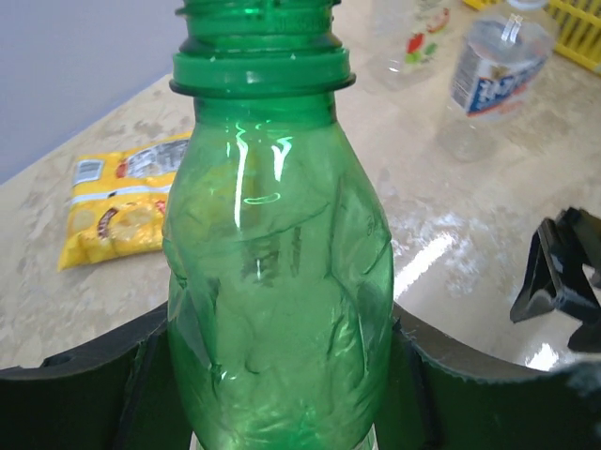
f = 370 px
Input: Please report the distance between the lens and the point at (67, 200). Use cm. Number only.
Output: 48
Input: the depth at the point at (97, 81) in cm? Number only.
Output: 51
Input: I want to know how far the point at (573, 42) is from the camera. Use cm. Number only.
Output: 47
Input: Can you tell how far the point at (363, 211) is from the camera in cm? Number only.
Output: 8
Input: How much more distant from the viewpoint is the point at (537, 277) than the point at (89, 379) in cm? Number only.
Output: 20
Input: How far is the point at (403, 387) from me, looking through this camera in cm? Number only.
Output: 8
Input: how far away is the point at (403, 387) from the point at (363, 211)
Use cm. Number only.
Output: 4
